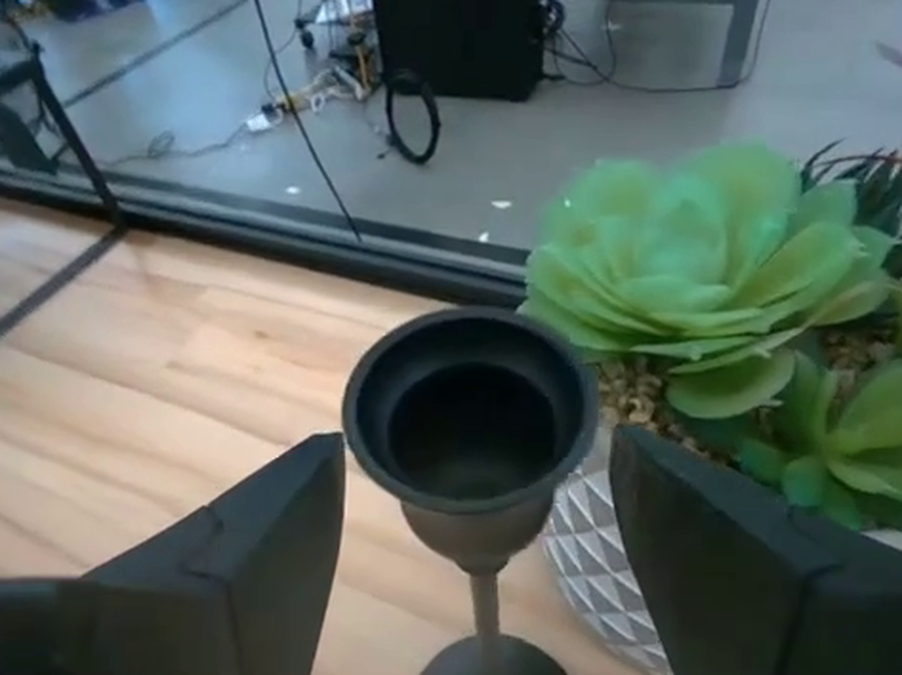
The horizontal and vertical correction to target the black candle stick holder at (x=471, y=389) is 0.3 centimeters to the left and 1.5 centimeters up.
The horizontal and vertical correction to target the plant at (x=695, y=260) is 6.3 centimeters to the right and 1.8 centimeters up.
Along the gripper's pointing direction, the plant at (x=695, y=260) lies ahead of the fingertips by 7.1 centimeters.
